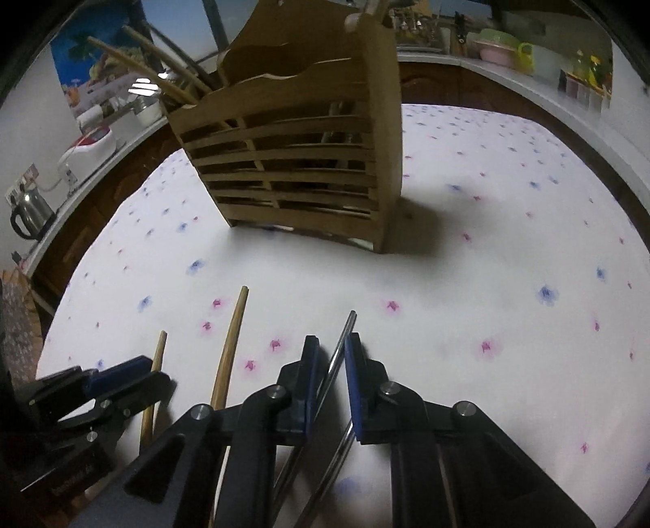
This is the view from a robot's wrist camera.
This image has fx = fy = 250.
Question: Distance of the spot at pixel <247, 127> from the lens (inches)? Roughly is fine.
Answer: 5in.

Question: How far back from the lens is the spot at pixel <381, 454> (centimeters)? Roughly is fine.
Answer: 9cm.

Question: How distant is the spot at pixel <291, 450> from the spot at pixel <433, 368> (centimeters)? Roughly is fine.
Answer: 8cm.

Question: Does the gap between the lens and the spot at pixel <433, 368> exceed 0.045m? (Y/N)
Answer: Y.

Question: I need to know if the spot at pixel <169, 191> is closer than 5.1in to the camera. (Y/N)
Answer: N.

